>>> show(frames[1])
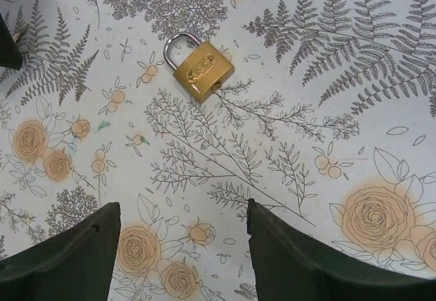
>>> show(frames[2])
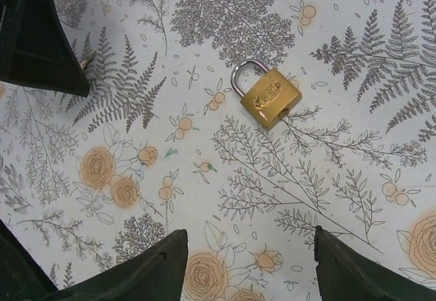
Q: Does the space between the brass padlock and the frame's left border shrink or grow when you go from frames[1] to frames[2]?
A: grow
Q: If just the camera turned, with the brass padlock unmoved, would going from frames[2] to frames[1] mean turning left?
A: no
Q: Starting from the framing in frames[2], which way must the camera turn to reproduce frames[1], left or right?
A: right
